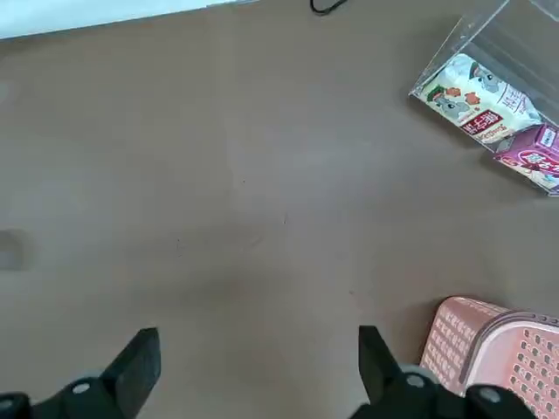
* **distance camera to the spot at pixel (526, 363):** 0.583 m
* **the spot at pixel (224, 175) distance from lens:** 0.596 m
* **3D distance between the spot at pixel (99, 93) and the spot at pixel (224, 175):** 0.262 m
* **depth to the spot at pixel (238, 382):** 0.616 m
* **point-to-point distance the spot at pixel (526, 363)–the spot at pixel (119, 328):** 0.723 m
